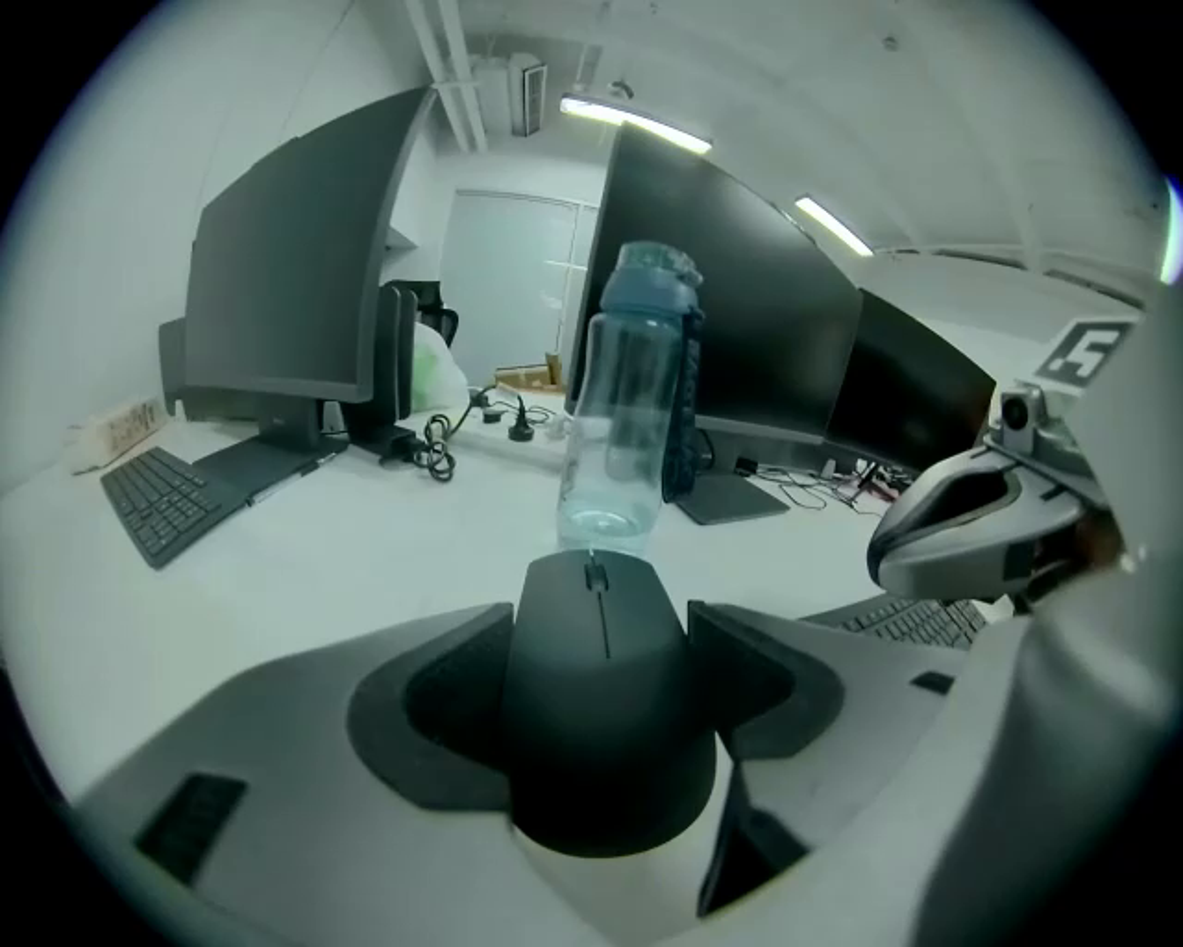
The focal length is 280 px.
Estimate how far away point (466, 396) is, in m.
0.665
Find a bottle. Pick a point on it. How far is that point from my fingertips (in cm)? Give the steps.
Where the fingertips would meet: pixel (616, 597), depth ~ 11.0 cm
Bottle: pixel (610, 491), depth ~ 19.9 cm
Forward = object depth - fingertip depth = 19.9 - 11.0 = 8.9 cm
Right of the fingertips ~ 0.2 cm
Down from the fingertips ~ -3.8 cm
Straight-line distance = sqrt(forward**2 + right**2 + down**2) = sqrt(8.9**2 + 0.2**2 + (-3.8)**2) = 9.7 cm
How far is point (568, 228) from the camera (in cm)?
210.0
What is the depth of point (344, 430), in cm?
39.0
